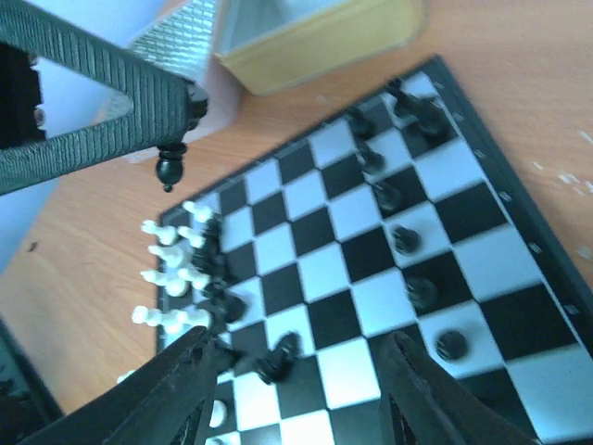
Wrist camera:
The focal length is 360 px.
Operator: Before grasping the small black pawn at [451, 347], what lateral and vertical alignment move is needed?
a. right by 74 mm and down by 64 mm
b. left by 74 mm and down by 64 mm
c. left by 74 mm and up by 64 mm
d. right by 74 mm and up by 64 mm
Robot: a
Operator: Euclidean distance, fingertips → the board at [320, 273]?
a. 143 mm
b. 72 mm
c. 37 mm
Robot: a
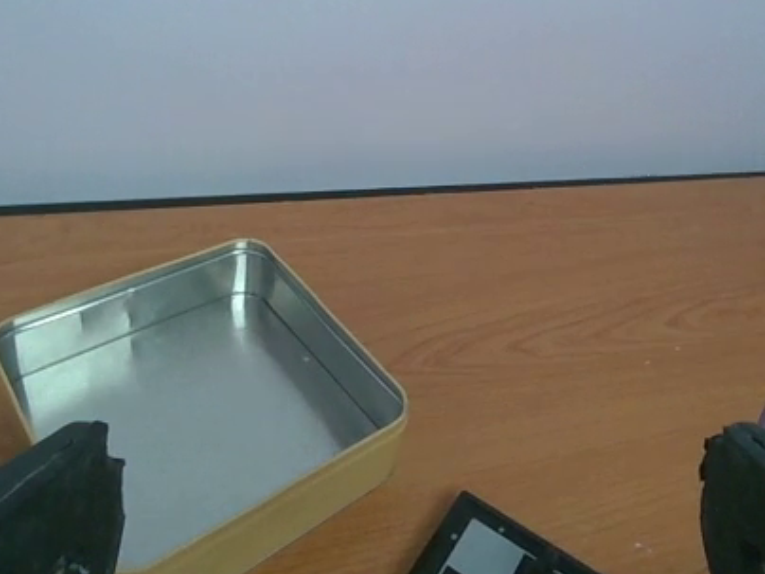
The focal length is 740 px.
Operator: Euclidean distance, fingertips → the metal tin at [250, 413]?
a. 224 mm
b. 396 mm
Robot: b
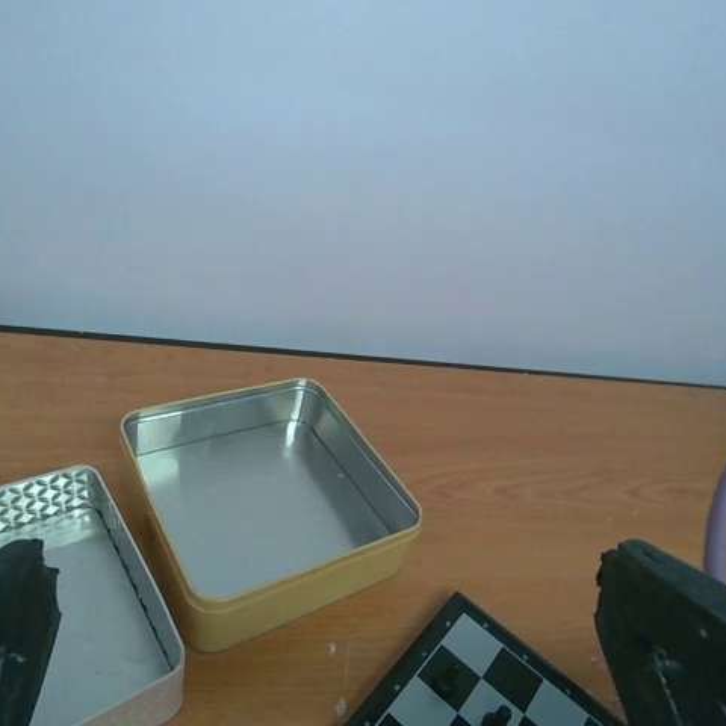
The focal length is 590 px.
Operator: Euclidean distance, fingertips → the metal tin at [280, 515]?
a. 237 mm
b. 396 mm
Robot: b
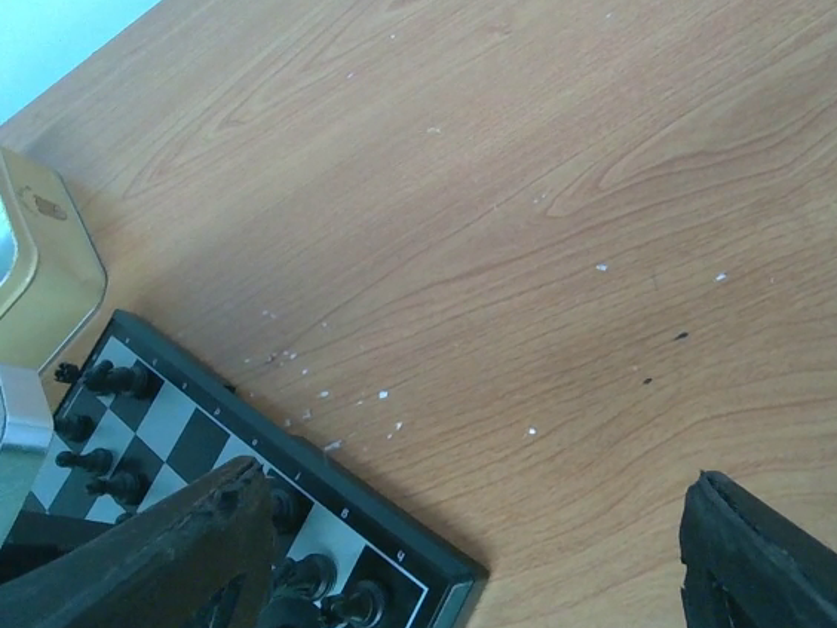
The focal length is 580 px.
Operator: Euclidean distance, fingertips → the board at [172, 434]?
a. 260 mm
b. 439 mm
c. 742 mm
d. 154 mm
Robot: a
